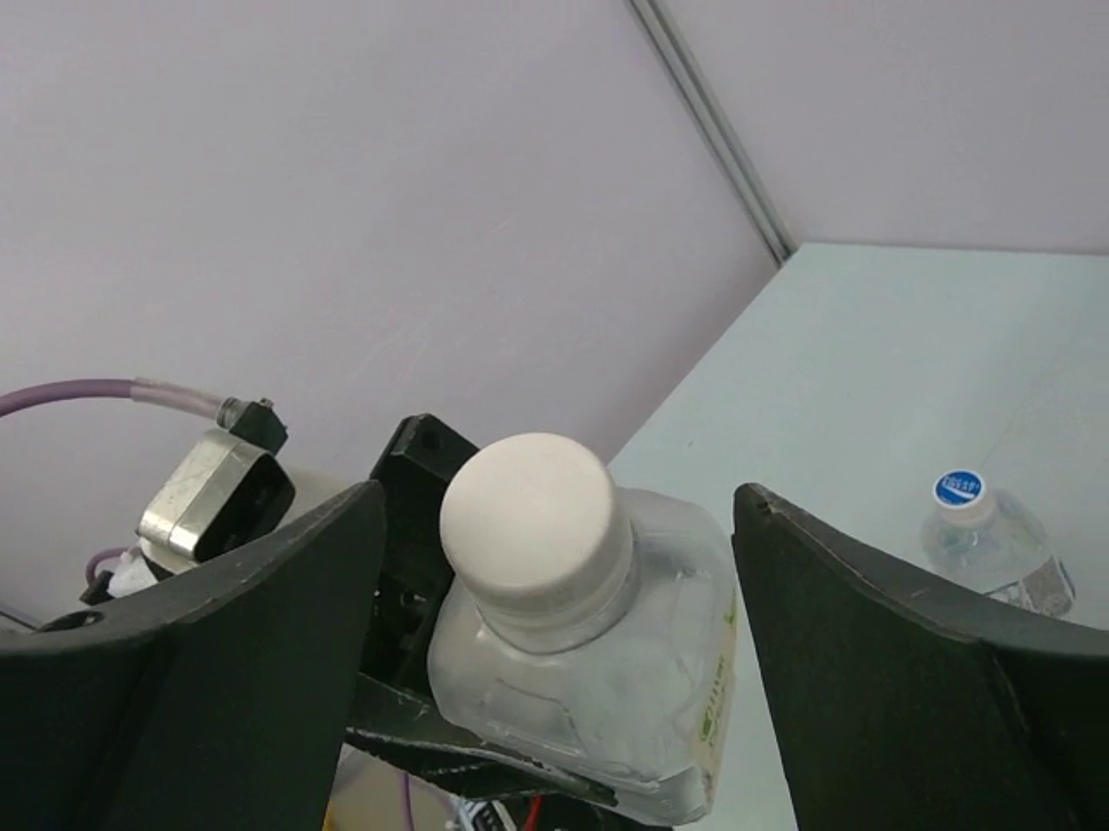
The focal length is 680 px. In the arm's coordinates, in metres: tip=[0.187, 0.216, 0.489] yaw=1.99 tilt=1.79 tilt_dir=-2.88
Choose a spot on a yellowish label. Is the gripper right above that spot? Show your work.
Yellowish label: pixel (711, 736)
Spot straight below the gripper: (556, 496)
Gap right in the picture ≈ -0.010 m, after correcting for the viewing angle (in raw pixels, the point is right of the landing spot)
Gap up in the picture ≈ -0.012 m
Picture right, in the arm's axes = (cos(yaw), sin(yaw)) = (cos(1.99), sin(1.99)) = (-0.407, 0.913)
Picture up, in the arm's axes = (-sin(yaw), cos(yaw)) = (-0.913, -0.407)
Move = gap right · picture right + gap up · picture up = -0.010 · (-0.407, 0.913) + (-0.012) · (-0.913, -0.407) = (0.015, -0.004) m
Goal = tip + move = (0.187, 0.216) + (0.015, -0.004) = (0.202, 0.212) m
Distance to move = √(0.015² + (-0.004)²) = 0.016 m
Lined up (within 0.02 m)? 0.016 < 0.02, so yes
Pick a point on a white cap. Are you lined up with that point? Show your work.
White cap: pixel (532, 520)
Spot straight below the gripper: (556, 496)
Gap right in the picture ≈ -0.004 m
Gap up in the picture ≈ -0.008 m
Picture right, in the arm's axes = (cos(yaw), sin(yaw)) = (cos(1.99), sin(1.99)) = (-0.407, 0.913)
Picture up, in the arm's axes = (-sin(yaw), cos(yaw)) = (-0.913, -0.407)
Move = gap right · picture right + gap up · picture up = -0.004 · (-0.407, 0.913) + (-0.008) · (-0.913, -0.407) = (0.009, 0.000) m
Goal = tip + move = (0.187, 0.216) + (0.009, 0.000) = (0.196, 0.216) m
Distance to move = √(0.009² + 0.000²) = 0.009 m
Lined up (within 0.02 m)? 0.009 < 0.02, so yes
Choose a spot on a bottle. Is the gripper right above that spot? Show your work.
Bottle: pixel (583, 650)
Spot straight below the gripper: (556, 496)
Gap right in the picture ≈ -0.016 m, after correcting for the viewing angle (in raw pixels, the point is right of the landing spot)
Gap up in the picture ≈ -0.012 m
Picture right, in the arm's axes = (cos(yaw), sin(yaw)) = (cos(1.99), sin(1.99)) = (-0.407, 0.913)
Picture up, in the arm's axes = (-sin(yaw), cos(yaw)) = (-0.913, -0.407)
Move = gap right · picture right + gap up · picture up = -0.016 · (-0.407, 0.913) + (-0.012) · (-0.913, -0.407) = (0.017, -0.010) m
Goal = tip + move = (0.187, 0.216) + (0.017, -0.010) = (0.204, 0.206) m
Distance to move = √(0.017² + (-0.010)²) = 0.01972 m
Lined up (within 0.02 m)? 0.01972 < 0.02, so yes
